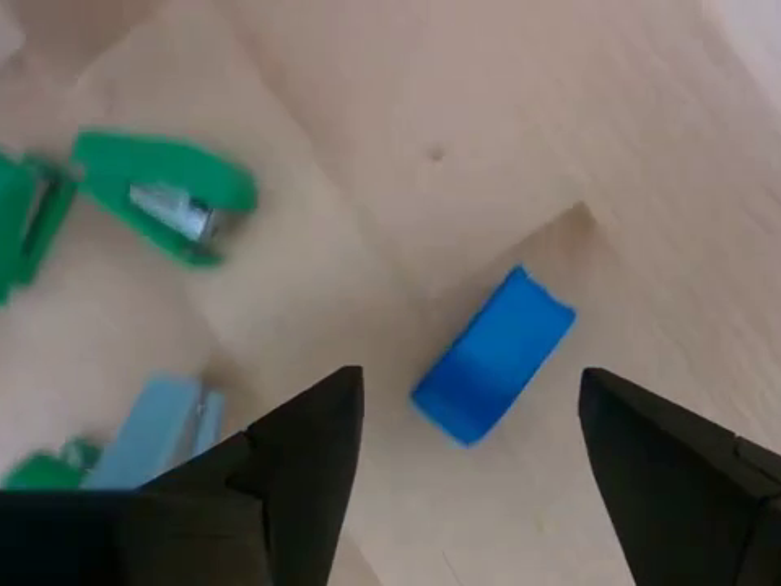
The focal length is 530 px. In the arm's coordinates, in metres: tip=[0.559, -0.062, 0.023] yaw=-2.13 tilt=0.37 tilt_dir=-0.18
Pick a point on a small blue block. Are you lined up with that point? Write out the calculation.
Small blue block: at (469, 389)
Going straight down, the gripper lands at: (470, 390)
Error right in the image: about 0.000 m
Error up in the image: about 0.000 m
Image right, in the arm's axes = (cos(yaw), sin(yaw)) = (cos(-2.13), sin(-2.13)) = (-0.531, -0.848)
Image up, in the arm's axes = (-sin(yaw), cos(yaw)) = (0.848, -0.531)
Move = error right * image right + error up * image up = 0.000 * (-0.531, -0.848) + 0.000 * (0.848, -0.531) = (0.000, 0.000) m
Target = tip + move = (0.559, -0.062) + (0.000, 0.000) = (0.559, -0.062) m
Distance to move = sqrt(0.000^2 + 0.000^2) = 0.000 m
Lined up (within 0.02 m)? 0.000 < 0.02, so yes
